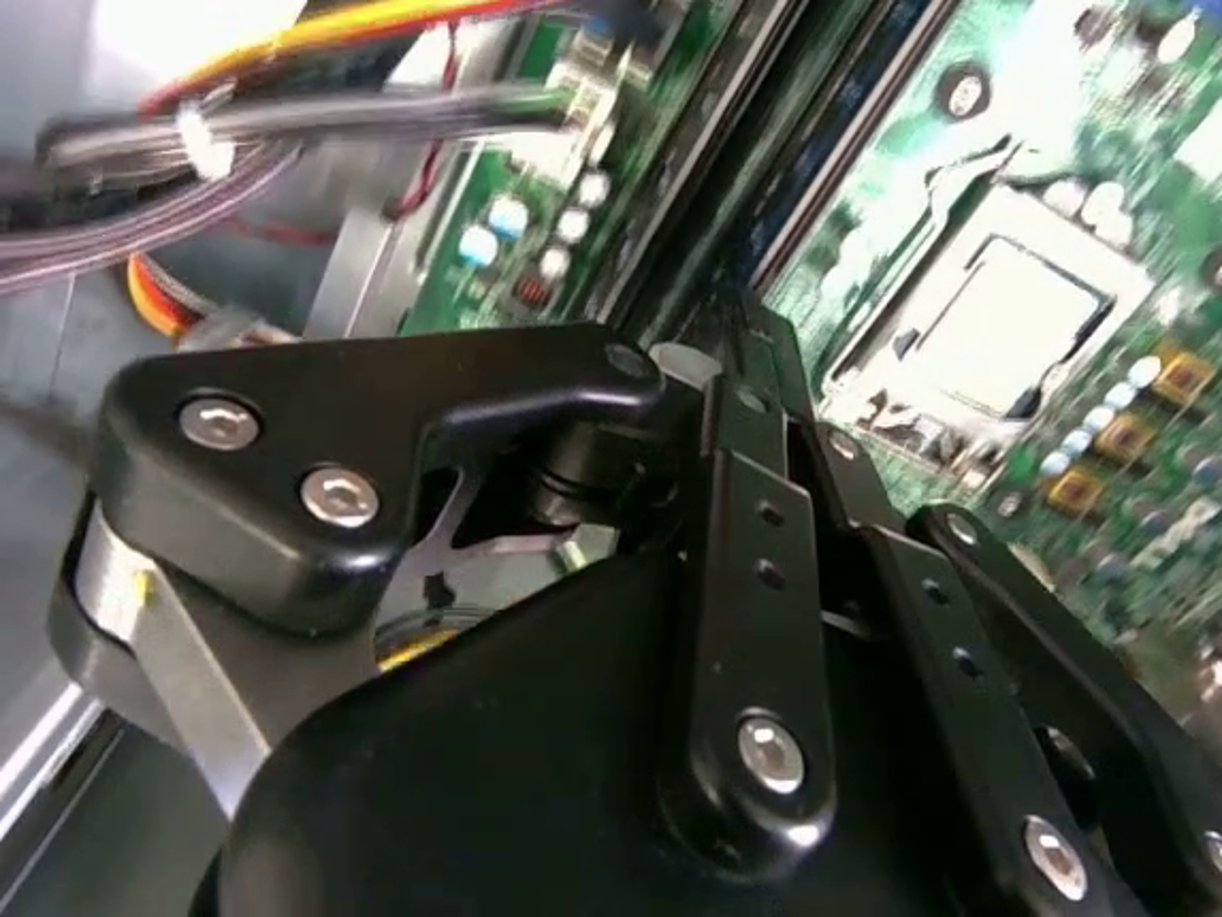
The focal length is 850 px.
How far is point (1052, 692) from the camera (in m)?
0.103
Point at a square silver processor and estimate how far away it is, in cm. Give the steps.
Location: (1011, 299)
Edge pixels: (882, 439), (1076, 227)
Size in pixels = √((1076 − 882)² + (439 − 227)²) = 287 px
Physical size ≈ 6.4 cm
Depth = focal length × physical size / size in pixels = 850 × 6.4 / 287 = 19.0 cm
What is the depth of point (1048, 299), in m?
0.185
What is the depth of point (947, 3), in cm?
15.7
